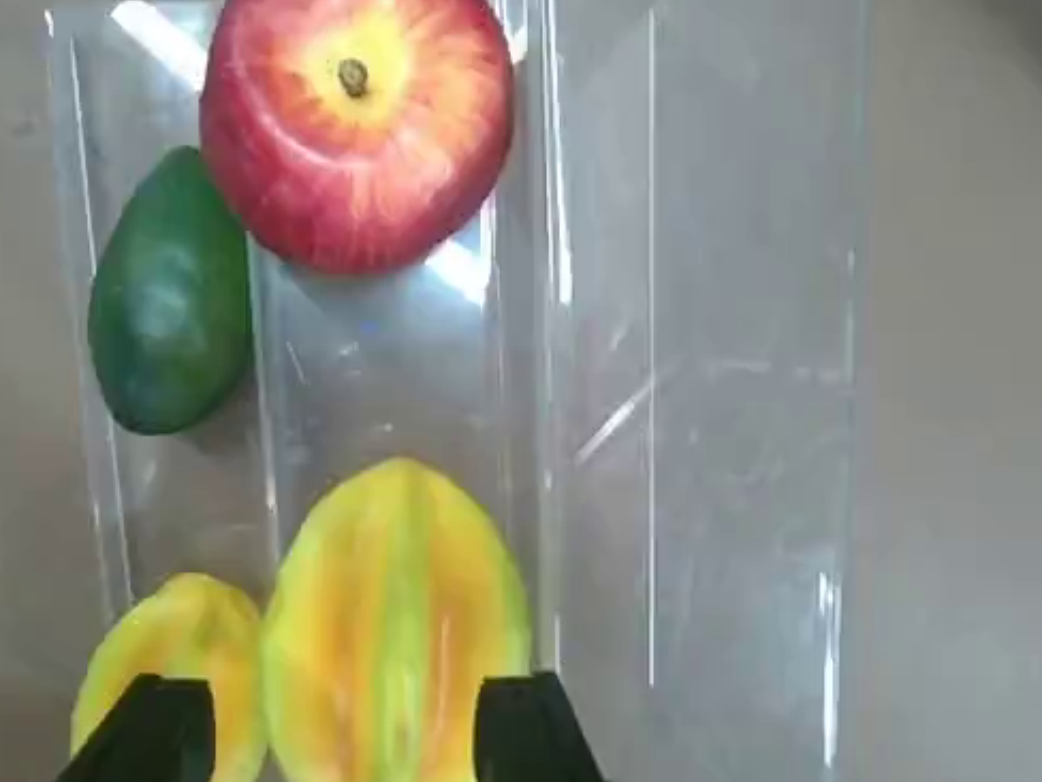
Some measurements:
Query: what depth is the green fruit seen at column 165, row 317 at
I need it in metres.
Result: Somewhere near 0.26 metres.
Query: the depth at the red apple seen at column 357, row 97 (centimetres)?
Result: Roughly 18 centimetres from the viewpoint.
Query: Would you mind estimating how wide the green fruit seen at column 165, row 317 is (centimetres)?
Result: Looks like 5 centimetres.
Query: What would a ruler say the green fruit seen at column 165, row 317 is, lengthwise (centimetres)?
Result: Roughly 9 centimetres.
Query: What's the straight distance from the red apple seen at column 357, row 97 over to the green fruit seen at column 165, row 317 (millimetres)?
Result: They're about 111 millimetres apart.
